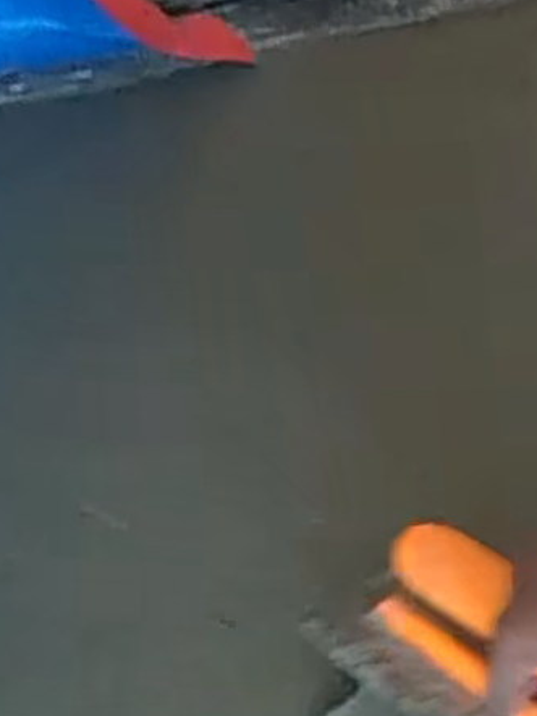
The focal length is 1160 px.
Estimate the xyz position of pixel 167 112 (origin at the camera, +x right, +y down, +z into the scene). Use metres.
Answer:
(-0.096, -0.235, 1.119)

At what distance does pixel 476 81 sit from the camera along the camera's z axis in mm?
1146

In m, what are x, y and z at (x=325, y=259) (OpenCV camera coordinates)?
(0.047, -0.079, 0.932)

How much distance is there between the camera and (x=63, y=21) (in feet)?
4.139

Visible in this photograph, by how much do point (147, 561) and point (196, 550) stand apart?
0.115 feet

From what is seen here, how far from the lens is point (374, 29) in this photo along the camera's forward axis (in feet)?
4.054

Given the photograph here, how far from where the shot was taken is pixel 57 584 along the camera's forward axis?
766 mm

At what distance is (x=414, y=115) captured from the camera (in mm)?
1082

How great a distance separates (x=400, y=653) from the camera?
26.79 inches

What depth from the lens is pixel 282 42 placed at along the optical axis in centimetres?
121.5

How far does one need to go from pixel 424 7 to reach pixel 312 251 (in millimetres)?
464

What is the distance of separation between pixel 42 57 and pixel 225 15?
211mm

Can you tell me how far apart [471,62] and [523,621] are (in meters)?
0.746

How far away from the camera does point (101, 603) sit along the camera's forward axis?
74.8 centimetres

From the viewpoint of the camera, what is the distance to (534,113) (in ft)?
3.595

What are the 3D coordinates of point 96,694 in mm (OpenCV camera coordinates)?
(-104, 205, 711)
